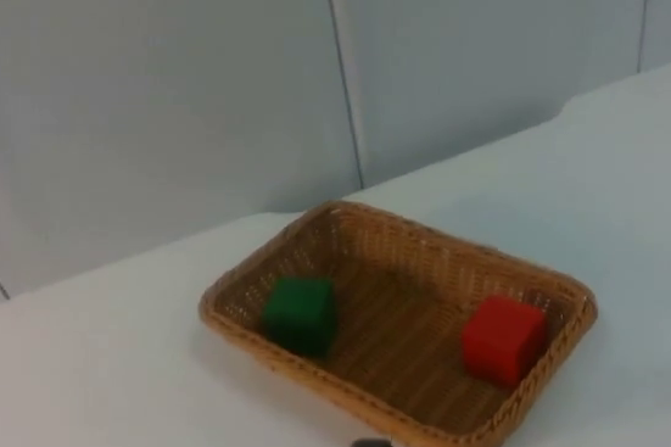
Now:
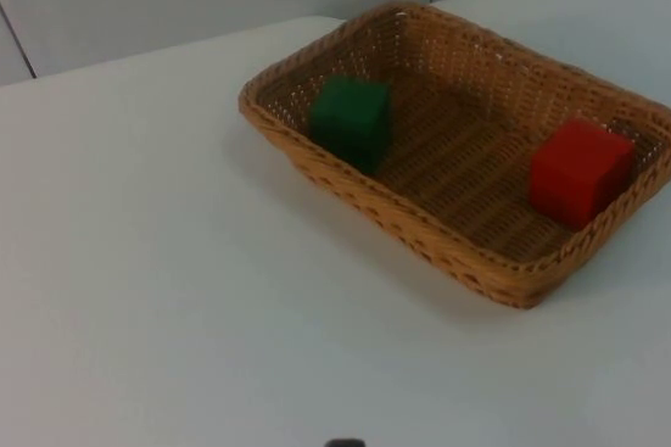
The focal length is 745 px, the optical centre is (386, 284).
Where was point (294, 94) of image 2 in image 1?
[248, 293]
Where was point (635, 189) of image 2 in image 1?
[550, 353]
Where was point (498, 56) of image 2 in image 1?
[422, 242]
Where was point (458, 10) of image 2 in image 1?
[386, 194]
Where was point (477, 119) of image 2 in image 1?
[412, 295]
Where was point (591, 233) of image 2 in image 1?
[517, 399]
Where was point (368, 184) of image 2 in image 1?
[320, 375]
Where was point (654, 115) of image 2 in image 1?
[559, 284]
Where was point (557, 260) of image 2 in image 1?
[491, 428]
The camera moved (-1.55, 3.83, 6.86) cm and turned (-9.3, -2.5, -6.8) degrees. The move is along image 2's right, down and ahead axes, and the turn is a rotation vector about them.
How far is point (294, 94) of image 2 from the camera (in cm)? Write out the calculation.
Match in image 1: (248, 293)
Lens distortion: small
With the camera's turn undone = (248, 293) rotated by (9.3, 2.5, 6.8) degrees = (287, 157)
Disparity in y = 157 - 94 = 63 px
Pixels from centre = 157 - 284 = -127 px
Depth = (focal length × move down - pixels from centre × move ahead) / disparity = (745 × 3.83 - (-127) × 6.86) / 63 = (2853.35 - (-871.22)) / 63 = 3724.57 / 63 = 59.1 cm
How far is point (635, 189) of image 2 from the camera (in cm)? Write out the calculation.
Match in image 1: (550, 353)
Lens distortion: small
With the camera's turn undone = (550, 353) rotated by (9.3, 2.5, 6.8) degrees = (581, 253)
Disparity in y = 253 - 189 = 64 px
Pixels from centre = 253 - 284 = -31 px
Depth = (focal length × move down - pixels from centre × move ahead) / disparity = (745 × 3.83 - (-31) × 6.86) / 64 = (2853.35 - (-212.66)) / 64 = 3066.01 / 64 = 47.9 cm
